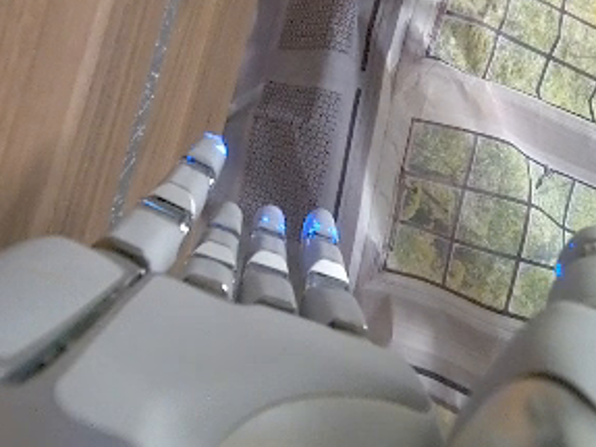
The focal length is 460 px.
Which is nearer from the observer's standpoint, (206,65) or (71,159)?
(71,159)

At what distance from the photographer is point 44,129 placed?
0.20 meters

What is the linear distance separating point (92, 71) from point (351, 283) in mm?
382

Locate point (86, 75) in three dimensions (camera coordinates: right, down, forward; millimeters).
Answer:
(-99, -65, 218)

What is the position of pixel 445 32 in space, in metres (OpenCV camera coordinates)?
(0.165, -0.198, 0.497)

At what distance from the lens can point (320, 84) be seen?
20.54 inches

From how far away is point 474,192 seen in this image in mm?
486

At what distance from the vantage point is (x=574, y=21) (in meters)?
0.51

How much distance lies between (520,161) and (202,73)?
0.34 meters

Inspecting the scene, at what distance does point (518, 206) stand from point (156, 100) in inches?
14.68

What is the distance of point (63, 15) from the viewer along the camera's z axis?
0.19 metres

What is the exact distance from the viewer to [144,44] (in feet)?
0.89

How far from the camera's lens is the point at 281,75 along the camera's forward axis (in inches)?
21.44

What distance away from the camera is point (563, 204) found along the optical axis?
510 mm

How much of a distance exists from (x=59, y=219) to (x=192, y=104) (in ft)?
0.63

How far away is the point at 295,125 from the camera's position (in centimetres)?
53.4

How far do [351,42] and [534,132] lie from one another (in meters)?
0.23

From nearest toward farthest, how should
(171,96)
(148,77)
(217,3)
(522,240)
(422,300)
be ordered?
(148,77)
(171,96)
(217,3)
(522,240)
(422,300)

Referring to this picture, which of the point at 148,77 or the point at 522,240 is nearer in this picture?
the point at 148,77

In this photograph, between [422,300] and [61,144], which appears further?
[422,300]

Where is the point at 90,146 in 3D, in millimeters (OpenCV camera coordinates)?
(-106, -37, 241)

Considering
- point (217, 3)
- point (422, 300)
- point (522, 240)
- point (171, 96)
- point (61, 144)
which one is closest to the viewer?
point (61, 144)

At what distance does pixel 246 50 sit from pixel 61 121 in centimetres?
39.6
